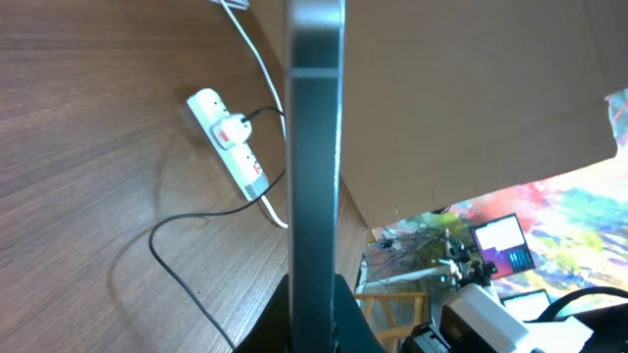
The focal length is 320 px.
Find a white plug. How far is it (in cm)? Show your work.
Location: (232, 131)
Edge pixels: (225, 116), (239, 144)
Apparent size = √((239 − 225)² + (144 − 116)²) = 31 px
Actual size ≈ 4.9 cm
Depth = focal length × actual size / apparent size = 320 × 4.9 / 31 = 50.6 cm
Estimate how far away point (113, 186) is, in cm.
37.2
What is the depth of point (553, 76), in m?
0.730
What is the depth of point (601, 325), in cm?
20.1
